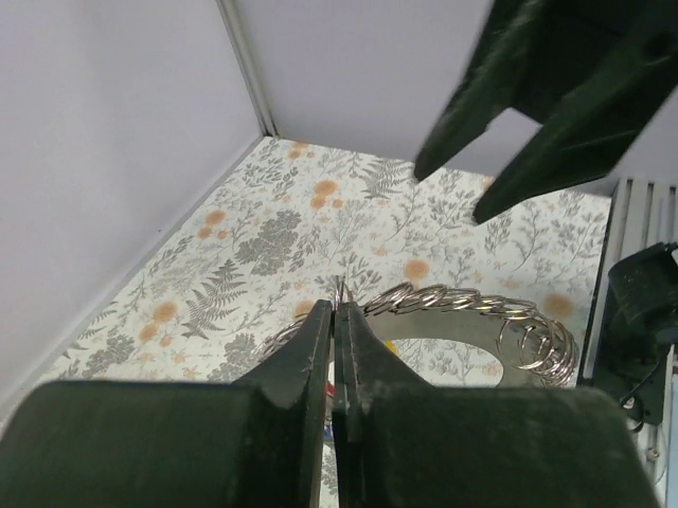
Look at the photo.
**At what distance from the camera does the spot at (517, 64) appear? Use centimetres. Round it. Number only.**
18

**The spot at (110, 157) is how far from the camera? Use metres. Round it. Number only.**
0.67

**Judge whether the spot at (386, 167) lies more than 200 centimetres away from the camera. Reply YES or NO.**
NO.

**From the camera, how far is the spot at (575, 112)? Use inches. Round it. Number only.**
6

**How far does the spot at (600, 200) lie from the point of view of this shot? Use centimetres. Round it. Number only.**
67

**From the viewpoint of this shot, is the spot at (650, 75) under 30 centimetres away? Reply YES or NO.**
YES.

